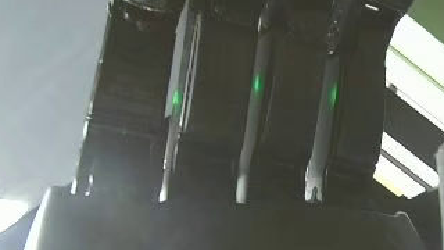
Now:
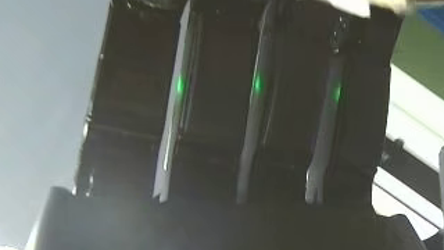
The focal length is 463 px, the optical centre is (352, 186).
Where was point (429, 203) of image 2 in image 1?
[418, 160]
